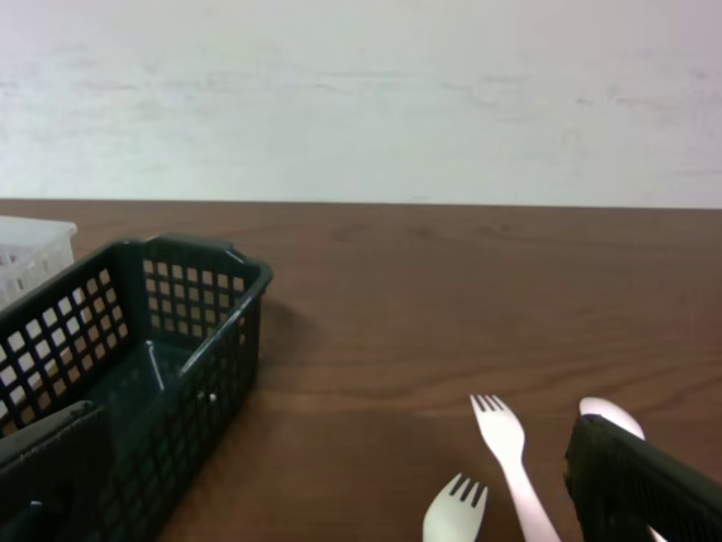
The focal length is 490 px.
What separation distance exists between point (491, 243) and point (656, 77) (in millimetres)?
262

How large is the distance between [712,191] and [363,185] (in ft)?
1.435

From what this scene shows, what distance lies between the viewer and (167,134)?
22.22 inches

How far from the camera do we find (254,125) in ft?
1.842

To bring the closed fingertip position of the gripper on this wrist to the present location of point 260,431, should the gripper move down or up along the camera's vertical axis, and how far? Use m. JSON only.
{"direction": "down", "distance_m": 0.068}

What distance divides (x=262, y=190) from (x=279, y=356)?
11.56 inches

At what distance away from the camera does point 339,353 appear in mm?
376

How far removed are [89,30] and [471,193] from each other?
473 millimetres

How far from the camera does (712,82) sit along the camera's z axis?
1.832 ft

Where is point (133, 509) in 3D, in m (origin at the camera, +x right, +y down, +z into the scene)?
(-0.100, 0.105, 0.208)

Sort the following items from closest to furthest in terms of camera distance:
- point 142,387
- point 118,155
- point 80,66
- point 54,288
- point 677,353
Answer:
point 54,288, point 142,387, point 677,353, point 80,66, point 118,155

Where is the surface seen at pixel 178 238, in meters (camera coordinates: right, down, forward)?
(-0.126, -0.022, 0.330)

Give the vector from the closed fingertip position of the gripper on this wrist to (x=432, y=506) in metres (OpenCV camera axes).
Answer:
(0.043, 0.092, 0.169)

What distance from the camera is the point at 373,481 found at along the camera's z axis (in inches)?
11.08

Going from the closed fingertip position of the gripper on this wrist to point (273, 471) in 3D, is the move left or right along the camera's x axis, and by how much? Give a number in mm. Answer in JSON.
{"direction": "left", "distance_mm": 47}

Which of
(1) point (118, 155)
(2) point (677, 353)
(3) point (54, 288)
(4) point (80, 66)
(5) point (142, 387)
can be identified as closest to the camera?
(3) point (54, 288)

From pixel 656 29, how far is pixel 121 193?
2.107ft

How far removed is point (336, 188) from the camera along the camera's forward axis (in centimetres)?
60.8

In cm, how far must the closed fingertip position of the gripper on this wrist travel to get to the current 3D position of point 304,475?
20.7

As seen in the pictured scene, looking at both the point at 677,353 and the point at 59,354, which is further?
the point at 677,353

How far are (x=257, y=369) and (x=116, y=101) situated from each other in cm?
38.7

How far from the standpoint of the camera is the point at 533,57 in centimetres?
53.7

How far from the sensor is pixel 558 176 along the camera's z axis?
612mm

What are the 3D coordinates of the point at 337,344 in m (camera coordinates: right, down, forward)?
(-0.019, 0.058, 0.386)

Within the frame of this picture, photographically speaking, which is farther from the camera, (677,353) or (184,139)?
(184,139)

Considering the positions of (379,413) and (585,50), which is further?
(585,50)

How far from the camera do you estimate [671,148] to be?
59.7cm
